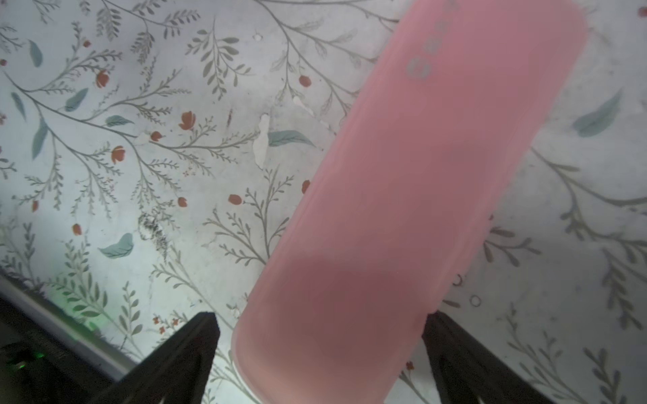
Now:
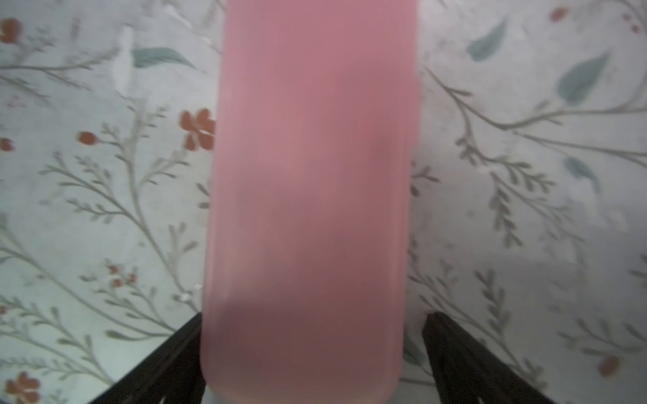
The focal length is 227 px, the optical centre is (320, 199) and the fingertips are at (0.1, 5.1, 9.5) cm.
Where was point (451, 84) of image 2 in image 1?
[554, 159]
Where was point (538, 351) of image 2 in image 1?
out of view
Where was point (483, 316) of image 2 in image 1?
[594, 397]
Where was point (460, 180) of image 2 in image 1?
[565, 254]
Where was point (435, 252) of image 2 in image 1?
[536, 322]
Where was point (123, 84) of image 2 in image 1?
[261, 159]
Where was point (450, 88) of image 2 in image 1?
[553, 163]
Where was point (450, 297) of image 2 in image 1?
[554, 370]
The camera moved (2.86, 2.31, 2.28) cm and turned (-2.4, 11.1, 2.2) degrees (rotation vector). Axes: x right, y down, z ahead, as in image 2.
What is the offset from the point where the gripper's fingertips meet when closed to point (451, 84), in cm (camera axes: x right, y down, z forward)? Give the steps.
Match in image 1: (554, 159)
Lens distortion: small
Without the rotation = (554, 159) rotated by (2.4, -11.1, -2.2) degrees = (477, 149)
Disparity in y = 149 - 84 = 65 px
Pixels from centre = 149 - 199 = -50 px
Depth = (focal length × move down - pixels from centre × move ahead) / disparity = (227 × 2.31 - (-50) × 2.28) / 65 = (524.37 - (-114)) / 65 = 638.37 / 65 = 9.8 cm
Right of the camera ≈ 5.7 cm
Down from the camera ≈ -4.7 cm
From the fingertips = (right, down, depth) - fingertips = (5.7, -4.7, 9.8) - (0.1, 5.1, 9.5) = (5.6, -9.8, 0.3) cm
Would closing now pinch that exact spot? no
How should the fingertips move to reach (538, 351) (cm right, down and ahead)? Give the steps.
Match in image 1: out of view, so can't triangulate
Depth ≈ 10.0 cm
Right of the camera ≈ 9.6 cm
Down from the camera ≈ 6.3 cm
From the fingertips = (right, down, depth) - fingertips = (9.6, 6.3, 10.0) - (0.1, 5.1, 9.5) = (9.5, 1.2, 0.5) cm
Would closing now pinch that exact spot? no
